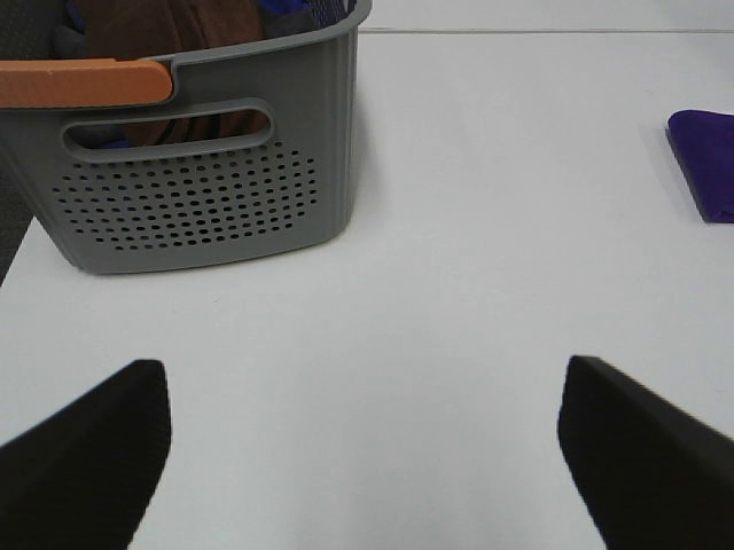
Tell me the distance from the viewpoint to the orange handle at (x=86, y=81).
About 28.4 cm.
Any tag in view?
No.
Which one is closer up, the surface at (x=312, y=180) or the surface at (x=283, y=511)?
The surface at (x=283, y=511).
What's the length of the vector from the surface at (x=340, y=453) to the surface at (x=687, y=342)?
About 26.0 cm.
